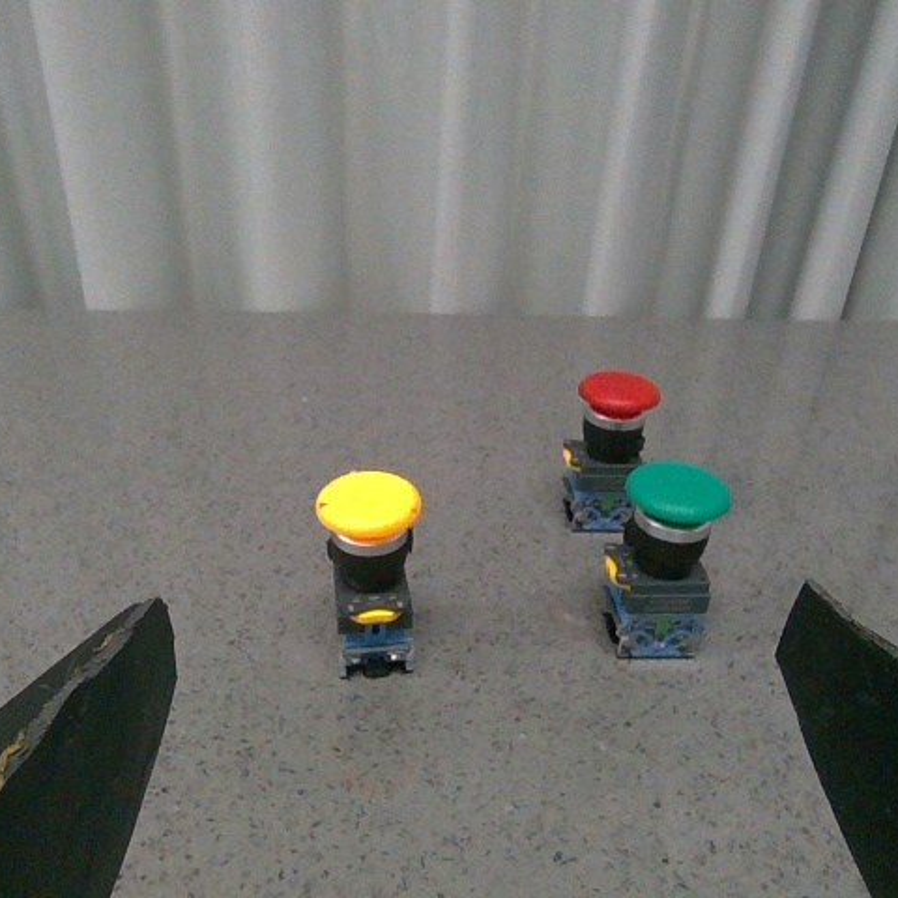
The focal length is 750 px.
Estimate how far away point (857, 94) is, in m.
0.603
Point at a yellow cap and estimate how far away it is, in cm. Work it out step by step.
Pixel: (367, 506)
Opposite edges: (315, 506), (421, 506)
Apparent size = 421 - 315 = 106 px
Physical size ≈ 3.9 cm
Distance = focal length * physical size / apparent size = 750 * 3.9 / 106 = 27.6 cm
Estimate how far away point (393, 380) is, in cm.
54.5
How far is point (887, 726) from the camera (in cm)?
8.1
